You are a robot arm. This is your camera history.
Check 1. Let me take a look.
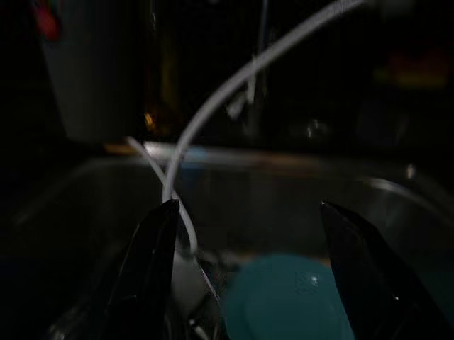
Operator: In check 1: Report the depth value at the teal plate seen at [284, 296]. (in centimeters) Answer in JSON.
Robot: {"estimate_cm": 42.8}
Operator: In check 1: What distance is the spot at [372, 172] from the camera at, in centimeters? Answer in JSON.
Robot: {"estimate_cm": 43.3}
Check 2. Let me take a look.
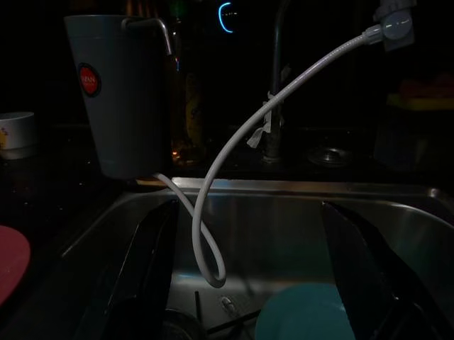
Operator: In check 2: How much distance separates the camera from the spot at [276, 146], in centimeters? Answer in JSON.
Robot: {"estimate_cm": 47.8}
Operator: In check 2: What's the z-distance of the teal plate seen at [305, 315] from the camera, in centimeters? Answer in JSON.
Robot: {"estimate_cm": 44.0}
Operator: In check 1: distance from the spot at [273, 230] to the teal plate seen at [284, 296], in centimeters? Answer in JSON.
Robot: {"estimate_cm": 10.0}
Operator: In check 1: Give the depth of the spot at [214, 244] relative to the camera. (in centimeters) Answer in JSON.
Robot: {"estimate_cm": 48.9}
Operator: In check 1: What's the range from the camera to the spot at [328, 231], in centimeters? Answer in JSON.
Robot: {"estimate_cm": 10.3}
